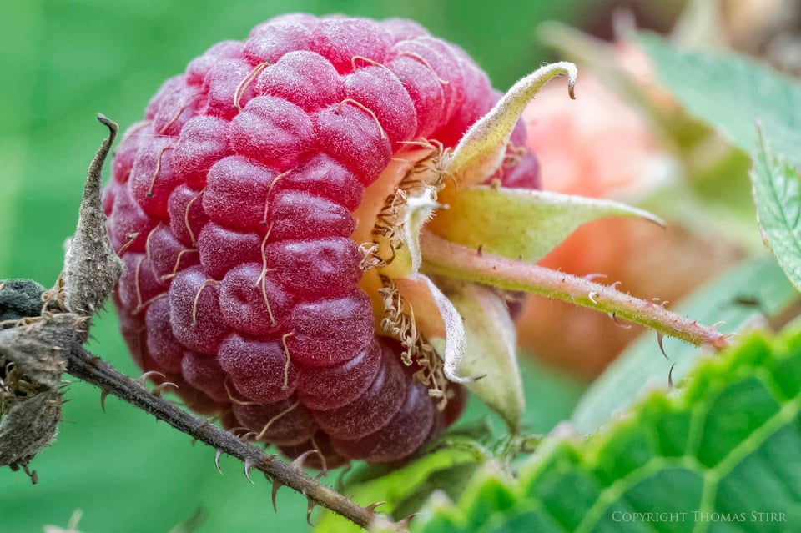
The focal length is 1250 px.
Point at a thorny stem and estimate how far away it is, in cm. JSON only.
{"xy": [562, 289], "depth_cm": 5.8}
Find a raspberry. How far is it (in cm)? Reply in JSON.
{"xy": [287, 228], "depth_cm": 5.4}
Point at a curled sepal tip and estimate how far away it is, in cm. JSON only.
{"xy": [91, 243], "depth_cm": 5.2}
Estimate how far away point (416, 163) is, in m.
0.06
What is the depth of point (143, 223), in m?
0.06
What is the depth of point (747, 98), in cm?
7.5
